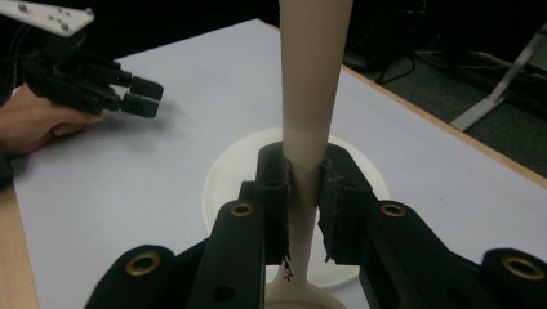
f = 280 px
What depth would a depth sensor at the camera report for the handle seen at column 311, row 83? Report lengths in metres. 0.070 meters
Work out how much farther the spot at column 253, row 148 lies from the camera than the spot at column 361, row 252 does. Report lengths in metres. 0.277 meters
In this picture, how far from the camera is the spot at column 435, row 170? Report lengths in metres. 0.357 meters
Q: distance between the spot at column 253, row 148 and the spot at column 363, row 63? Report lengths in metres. 1.476 meters
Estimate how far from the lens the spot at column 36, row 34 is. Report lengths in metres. 0.286 meters
